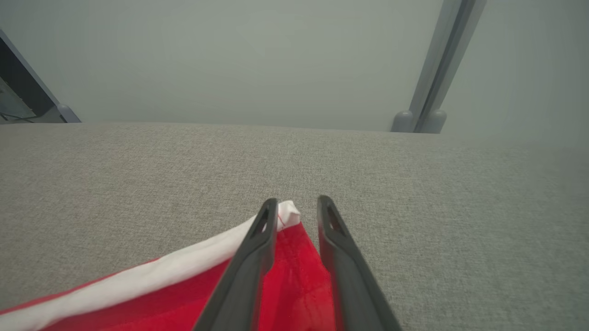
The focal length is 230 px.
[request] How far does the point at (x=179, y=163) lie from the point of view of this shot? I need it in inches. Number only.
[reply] 8
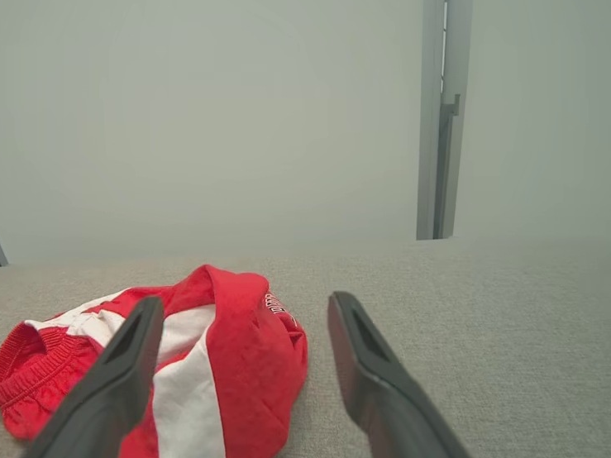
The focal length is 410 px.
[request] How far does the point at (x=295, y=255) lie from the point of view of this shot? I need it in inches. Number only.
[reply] 19
